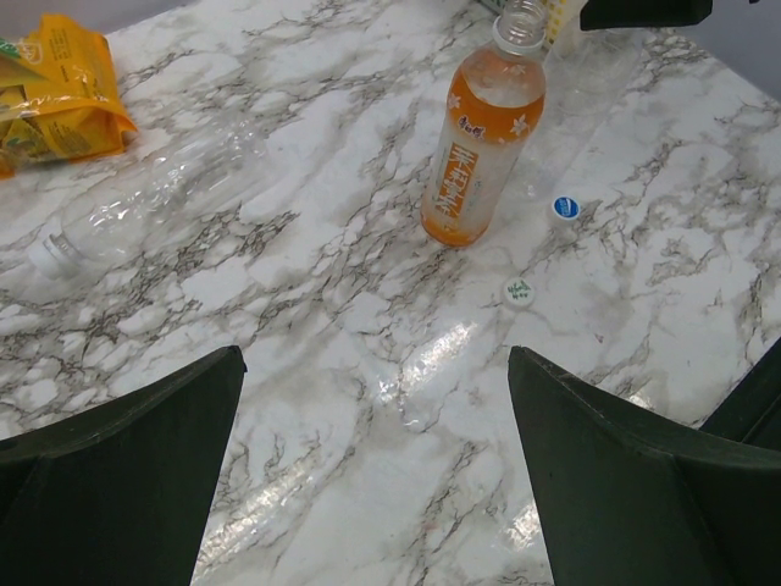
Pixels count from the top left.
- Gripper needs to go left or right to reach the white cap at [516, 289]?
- right
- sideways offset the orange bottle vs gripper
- 7.0 centimetres right
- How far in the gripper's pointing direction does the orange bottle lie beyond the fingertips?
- around 20.5 centimetres
